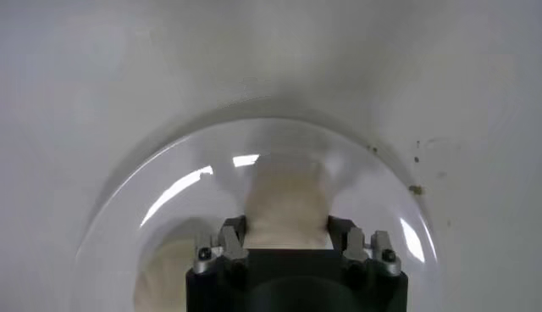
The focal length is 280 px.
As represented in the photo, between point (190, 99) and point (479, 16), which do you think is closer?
point (190, 99)

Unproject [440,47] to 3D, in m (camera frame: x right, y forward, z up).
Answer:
(0.170, 0.280, 0.111)

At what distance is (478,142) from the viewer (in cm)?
28.2

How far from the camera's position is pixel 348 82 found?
269mm

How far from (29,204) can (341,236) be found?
26.3cm

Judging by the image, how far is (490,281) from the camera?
0.280 metres

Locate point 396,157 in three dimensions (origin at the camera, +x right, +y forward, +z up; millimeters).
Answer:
(121, 273, 0)

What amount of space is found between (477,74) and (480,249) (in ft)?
0.589

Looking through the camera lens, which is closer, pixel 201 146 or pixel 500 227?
pixel 201 146

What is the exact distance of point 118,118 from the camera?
0.808 ft

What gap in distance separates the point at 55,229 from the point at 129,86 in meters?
0.139

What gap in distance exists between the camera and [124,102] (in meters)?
0.247

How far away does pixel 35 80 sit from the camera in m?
0.240

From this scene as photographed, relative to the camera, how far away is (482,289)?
279 mm

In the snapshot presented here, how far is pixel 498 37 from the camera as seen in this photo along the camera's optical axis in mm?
286

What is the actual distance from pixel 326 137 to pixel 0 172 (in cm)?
28.2

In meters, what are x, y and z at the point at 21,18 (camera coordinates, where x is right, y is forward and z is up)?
(-0.220, 0.241, 0.121)

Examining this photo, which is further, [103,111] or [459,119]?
[459,119]

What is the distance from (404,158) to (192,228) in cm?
21.2

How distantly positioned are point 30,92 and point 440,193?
0.393 m

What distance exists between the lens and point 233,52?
25.8 cm
